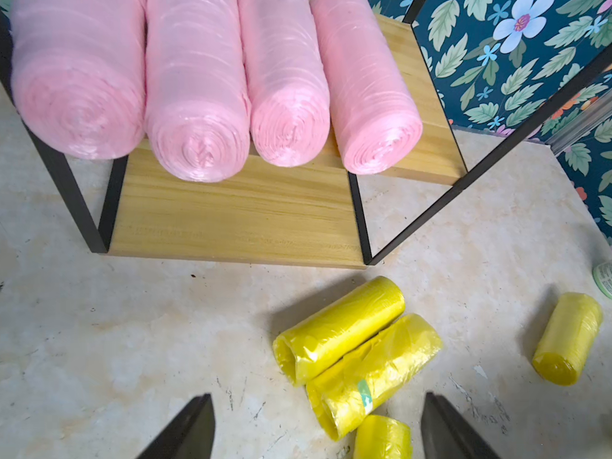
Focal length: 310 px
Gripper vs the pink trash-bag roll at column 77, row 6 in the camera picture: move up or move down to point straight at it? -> up
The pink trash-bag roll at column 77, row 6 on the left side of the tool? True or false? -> true
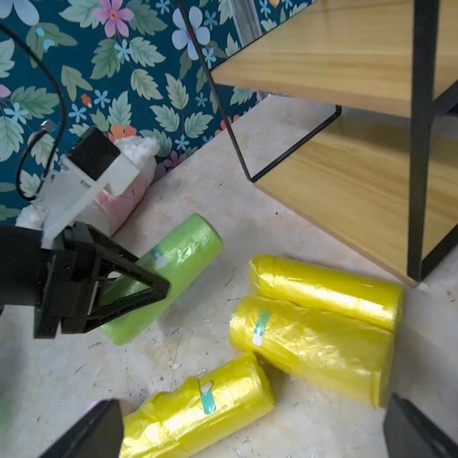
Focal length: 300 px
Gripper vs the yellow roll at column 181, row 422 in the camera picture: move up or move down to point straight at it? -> down
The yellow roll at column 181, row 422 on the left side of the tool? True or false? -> true
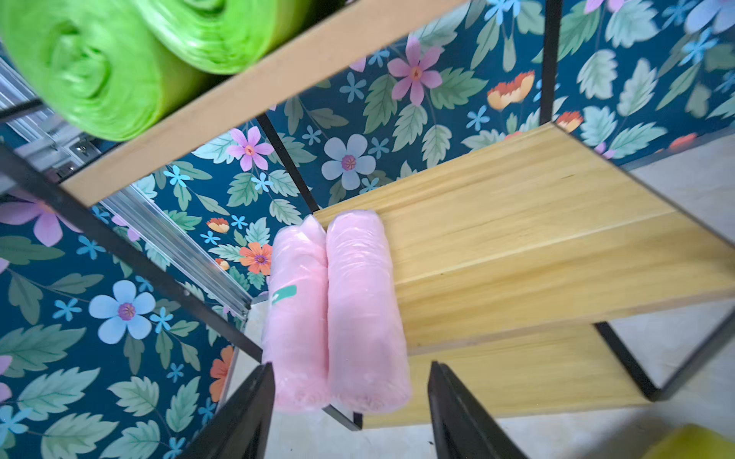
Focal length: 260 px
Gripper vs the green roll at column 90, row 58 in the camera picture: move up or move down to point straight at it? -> up
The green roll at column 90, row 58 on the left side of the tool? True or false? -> true
